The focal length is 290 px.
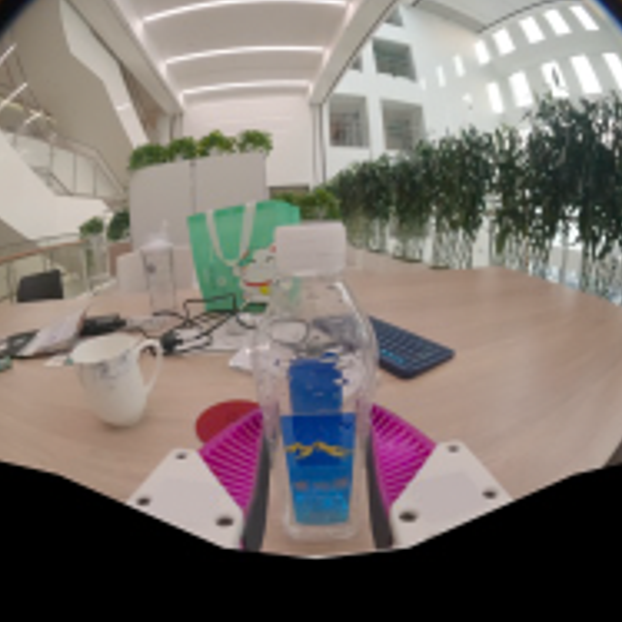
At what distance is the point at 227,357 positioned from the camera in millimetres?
470

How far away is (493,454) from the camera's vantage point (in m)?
0.216

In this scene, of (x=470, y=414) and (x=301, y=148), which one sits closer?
(x=470, y=414)

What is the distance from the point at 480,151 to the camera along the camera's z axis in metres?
2.123

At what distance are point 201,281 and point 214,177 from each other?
2.517 m

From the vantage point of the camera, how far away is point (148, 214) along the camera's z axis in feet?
8.678

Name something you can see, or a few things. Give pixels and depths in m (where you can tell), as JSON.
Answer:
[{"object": "water bottle", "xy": [317, 390]}, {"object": "table", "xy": [493, 340], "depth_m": 0.462}, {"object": "mug", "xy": [118, 370], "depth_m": 0.255}]

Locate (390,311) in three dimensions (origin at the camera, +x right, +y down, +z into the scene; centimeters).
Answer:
(18.9, 0.1, 67.5)

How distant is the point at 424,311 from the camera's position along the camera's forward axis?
65.4 cm

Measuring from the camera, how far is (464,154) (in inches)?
88.88

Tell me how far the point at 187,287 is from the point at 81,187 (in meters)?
5.144

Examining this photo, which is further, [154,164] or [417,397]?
[154,164]

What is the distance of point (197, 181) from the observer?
2.675 metres

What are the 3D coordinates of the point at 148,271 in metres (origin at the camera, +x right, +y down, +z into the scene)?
(-0.401, -0.093, 0.629)

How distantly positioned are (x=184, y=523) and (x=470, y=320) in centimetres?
64.4

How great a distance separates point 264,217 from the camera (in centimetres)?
64.0

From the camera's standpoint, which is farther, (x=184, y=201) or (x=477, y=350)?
(x=184, y=201)

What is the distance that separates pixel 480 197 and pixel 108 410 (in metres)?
3.031
